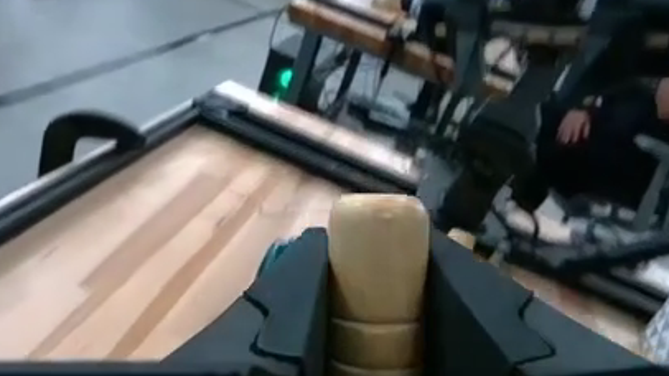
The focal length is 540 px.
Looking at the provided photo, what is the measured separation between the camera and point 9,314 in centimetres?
36.4

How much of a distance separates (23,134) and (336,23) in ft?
4.500

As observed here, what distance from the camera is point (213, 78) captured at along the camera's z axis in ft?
10.643

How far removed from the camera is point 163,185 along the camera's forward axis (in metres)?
0.559

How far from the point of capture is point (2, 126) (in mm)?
2081

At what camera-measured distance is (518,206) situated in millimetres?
731

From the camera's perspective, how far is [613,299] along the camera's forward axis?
66.7 centimetres

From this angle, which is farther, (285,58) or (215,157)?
(285,58)

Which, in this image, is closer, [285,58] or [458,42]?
[458,42]

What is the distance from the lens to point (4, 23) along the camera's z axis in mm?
2900

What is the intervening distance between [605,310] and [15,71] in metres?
2.709

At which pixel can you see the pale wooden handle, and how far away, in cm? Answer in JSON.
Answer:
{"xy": [379, 299], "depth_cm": 8.6}

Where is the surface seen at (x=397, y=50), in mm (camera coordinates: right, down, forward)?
(194, -423, 1627)

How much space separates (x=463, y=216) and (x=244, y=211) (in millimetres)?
270

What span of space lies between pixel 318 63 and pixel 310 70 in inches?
1.56

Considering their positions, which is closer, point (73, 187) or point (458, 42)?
point (458, 42)

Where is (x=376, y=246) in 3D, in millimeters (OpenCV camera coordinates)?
(7, 9, 86)

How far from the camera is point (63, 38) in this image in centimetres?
298.6
